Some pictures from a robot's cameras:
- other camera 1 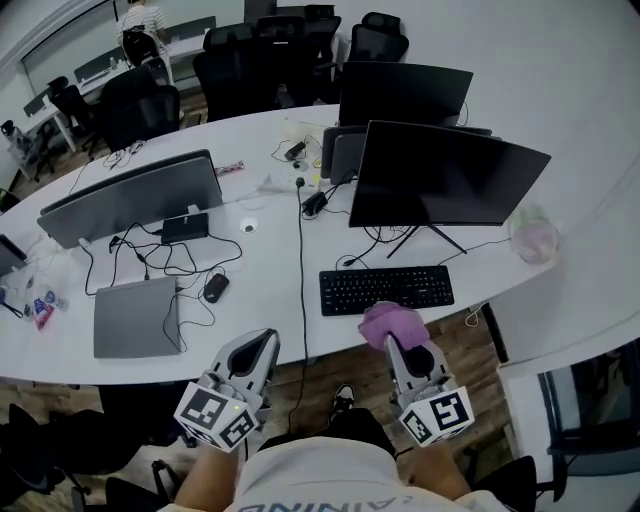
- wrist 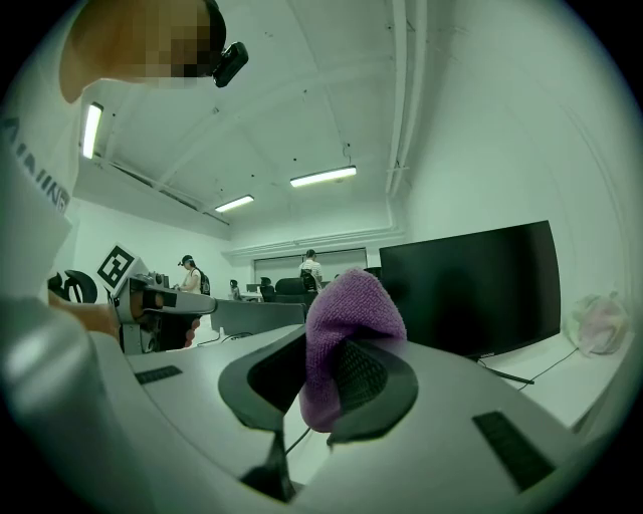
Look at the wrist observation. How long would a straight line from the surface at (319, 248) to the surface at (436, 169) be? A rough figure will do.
About 3.2 m
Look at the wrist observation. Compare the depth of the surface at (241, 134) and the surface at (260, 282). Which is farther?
The surface at (260, 282)
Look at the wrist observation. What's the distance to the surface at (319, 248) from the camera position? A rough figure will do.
About 4.1 m
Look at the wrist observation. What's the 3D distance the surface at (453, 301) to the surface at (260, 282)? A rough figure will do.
About 5.1 m
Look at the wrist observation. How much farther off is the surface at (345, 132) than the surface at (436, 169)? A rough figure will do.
About 0.6 m
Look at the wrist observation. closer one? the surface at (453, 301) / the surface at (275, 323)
The surface at (453, 301)
